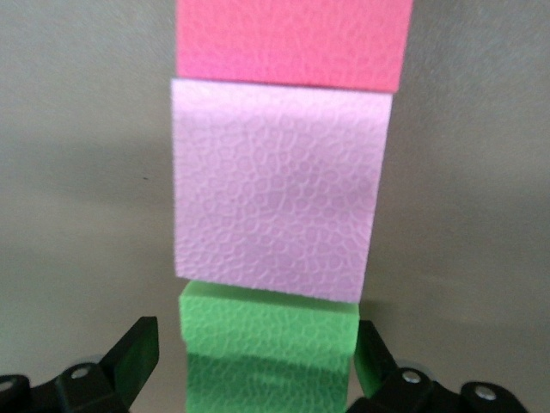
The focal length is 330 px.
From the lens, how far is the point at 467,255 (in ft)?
0.51

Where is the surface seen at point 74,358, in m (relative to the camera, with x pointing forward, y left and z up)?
(0.216, 0.133, -0.097)

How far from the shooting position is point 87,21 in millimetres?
154

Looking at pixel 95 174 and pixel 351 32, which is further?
pixel 95 174

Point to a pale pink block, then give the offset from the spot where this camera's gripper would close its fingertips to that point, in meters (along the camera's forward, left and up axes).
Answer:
(277, 202), offset (-0.062, -0.010, 0.065)

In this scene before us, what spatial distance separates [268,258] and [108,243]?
121 mm

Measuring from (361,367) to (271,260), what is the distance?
6.7 cm

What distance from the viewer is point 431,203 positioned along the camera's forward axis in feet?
0.50

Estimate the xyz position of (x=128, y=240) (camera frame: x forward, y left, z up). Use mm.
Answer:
(184, 83, -17)

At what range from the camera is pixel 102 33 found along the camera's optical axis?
0.15m

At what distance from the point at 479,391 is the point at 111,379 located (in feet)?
0.38

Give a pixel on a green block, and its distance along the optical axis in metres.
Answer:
[268,331], 0.117 metres

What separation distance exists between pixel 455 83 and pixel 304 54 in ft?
0.27

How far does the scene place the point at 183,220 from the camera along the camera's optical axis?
0.353 ft

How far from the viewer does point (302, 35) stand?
8.9 cm

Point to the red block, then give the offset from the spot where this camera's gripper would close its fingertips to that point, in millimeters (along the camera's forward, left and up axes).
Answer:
[292, 41], offset (-75, -14, 108)

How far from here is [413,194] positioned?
0.15 meters

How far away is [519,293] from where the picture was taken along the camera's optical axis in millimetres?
157

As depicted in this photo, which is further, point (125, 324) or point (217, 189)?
point (125, 324)

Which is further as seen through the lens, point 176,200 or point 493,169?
point 493,169
